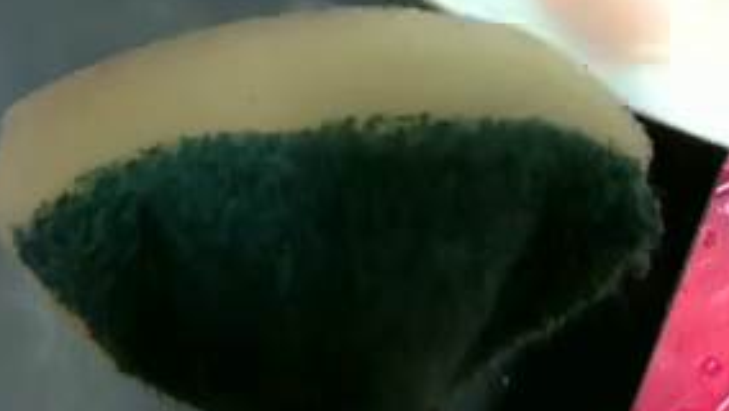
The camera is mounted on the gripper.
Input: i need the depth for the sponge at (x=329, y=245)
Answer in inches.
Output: 2.7 in
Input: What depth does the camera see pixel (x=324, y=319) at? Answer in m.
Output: 0.069 m
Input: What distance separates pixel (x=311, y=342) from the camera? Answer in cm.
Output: 7.0 cm
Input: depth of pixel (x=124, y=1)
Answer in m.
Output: 0.172 m
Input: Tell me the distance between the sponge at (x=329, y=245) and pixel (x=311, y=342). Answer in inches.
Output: 0.3 in
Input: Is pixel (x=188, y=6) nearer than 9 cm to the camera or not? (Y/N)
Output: N
